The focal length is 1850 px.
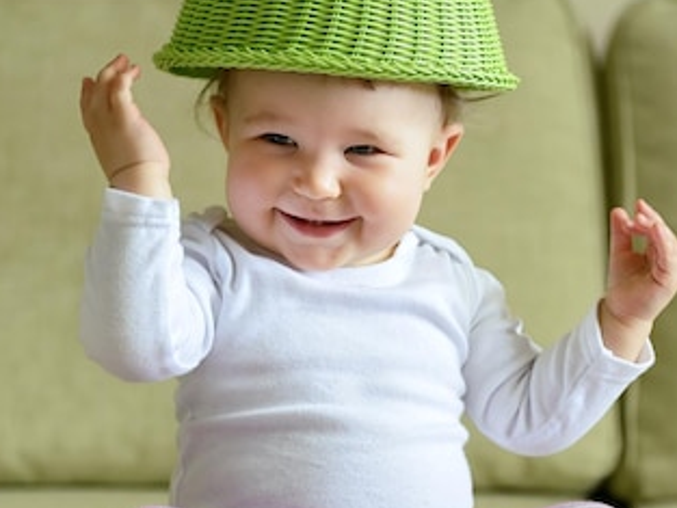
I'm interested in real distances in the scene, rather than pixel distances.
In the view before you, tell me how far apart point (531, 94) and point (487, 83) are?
74cm

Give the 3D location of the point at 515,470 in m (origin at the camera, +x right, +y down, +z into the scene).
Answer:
(0.19, 0.23, 1.95)

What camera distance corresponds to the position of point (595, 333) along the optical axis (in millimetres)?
1409

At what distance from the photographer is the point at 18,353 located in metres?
1.96

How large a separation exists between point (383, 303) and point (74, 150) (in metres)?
0.71

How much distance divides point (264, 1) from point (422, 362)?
0.30m

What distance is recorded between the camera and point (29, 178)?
6.58ft

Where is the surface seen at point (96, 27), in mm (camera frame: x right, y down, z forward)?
(-268, -252, 2071)

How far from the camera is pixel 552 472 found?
1.96 meters

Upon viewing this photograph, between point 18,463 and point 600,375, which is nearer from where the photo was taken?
point 600,375

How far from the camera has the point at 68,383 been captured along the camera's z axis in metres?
1.96

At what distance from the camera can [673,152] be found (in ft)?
6.67

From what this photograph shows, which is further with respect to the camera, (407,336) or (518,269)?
(518,269)

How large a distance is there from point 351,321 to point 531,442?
192 mm

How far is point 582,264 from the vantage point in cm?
201

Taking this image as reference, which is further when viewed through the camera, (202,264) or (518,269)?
(518,269)

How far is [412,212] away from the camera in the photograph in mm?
1375

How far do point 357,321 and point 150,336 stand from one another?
175 millimetres

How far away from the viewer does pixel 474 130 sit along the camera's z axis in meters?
2.02

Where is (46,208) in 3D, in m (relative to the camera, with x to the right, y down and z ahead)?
(-0.31, -0.05, 2.00)

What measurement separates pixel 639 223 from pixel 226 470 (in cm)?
36
